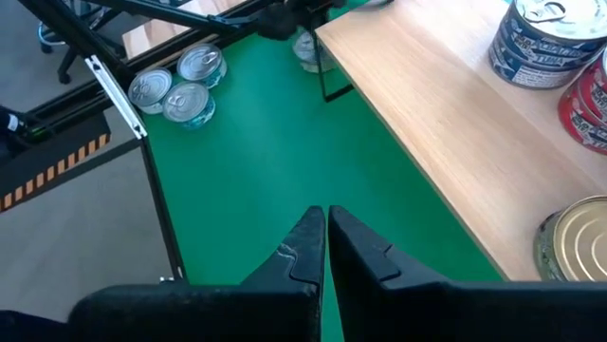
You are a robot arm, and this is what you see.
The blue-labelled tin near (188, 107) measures 8.9 cm across.
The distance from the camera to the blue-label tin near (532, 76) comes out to 28.4 cm.
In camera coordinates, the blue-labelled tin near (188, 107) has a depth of 52.1 cm.
